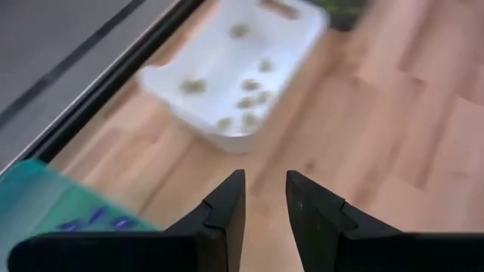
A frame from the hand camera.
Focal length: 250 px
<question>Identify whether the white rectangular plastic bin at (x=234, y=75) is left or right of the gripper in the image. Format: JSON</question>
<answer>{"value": "left"}</answer>
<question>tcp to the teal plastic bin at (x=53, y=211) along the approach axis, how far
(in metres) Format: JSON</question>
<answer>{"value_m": 0.137}</answer>
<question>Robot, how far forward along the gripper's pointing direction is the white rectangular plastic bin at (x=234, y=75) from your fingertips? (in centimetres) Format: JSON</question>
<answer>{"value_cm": 25.8}</answer>
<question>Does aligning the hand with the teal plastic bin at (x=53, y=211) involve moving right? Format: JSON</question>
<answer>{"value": false}</answer>
